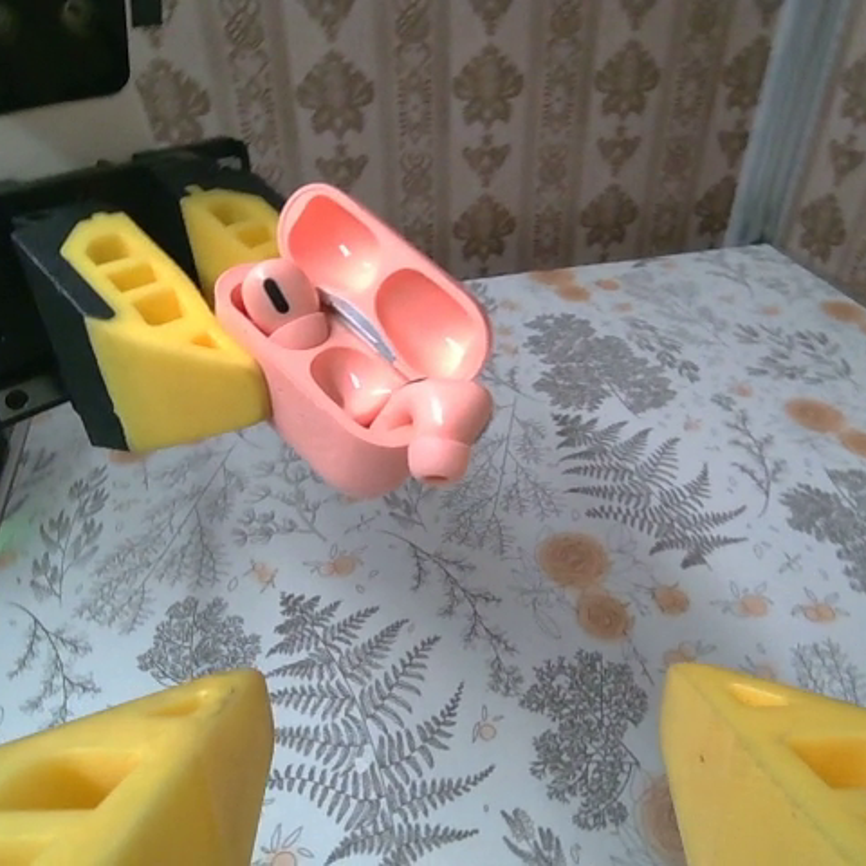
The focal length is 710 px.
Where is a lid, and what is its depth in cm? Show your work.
Location: (383, 284)
Edge pixels: (352, 323), (415, 249)
Apparent size = sqrt((415 - 352)^2 + (323 - 249)^2) = 97 px
Actual size: about 2.2 cm
Depth = focal length * actual size / apparent size = 710 * 2.2 / 97 = 16.1 cm
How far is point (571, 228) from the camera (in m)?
0.763
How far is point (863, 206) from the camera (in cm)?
68.4
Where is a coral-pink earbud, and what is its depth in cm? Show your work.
Location: (278, 296)
Edge pixels: (254, 266), (314, 345)
Apparent size = sqrt((314 - 254)^2 + (345 - 266)^2) = 99 px
Actual size: about 2.0 cm
Depth = focal length * actual size / apparent size = 710 * 2.0 / 99 = 14.3 cm
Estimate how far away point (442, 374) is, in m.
0.149
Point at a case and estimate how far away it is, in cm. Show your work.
Location: (377, 397)
Edge pixels: (258, 264), (469, 450)
Apparent size = sqrt((469 - 258)^2 + (450 - 264)^2) = 281 px
Actual size: about 6.0 cm
Depth = focal length * actual size / apparent size = 710 * 6.0 / 281 = 15.2 cm
